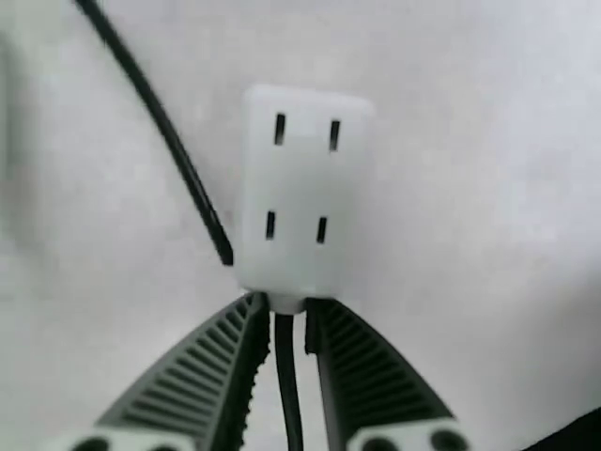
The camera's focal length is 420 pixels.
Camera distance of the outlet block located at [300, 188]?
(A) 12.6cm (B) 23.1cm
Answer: A
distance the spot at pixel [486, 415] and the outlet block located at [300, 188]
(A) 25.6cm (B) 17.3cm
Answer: B
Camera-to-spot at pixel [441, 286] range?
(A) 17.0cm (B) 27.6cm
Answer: A
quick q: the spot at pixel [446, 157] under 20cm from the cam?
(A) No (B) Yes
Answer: B
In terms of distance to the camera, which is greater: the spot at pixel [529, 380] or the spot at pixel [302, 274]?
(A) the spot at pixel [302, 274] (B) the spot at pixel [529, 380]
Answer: B
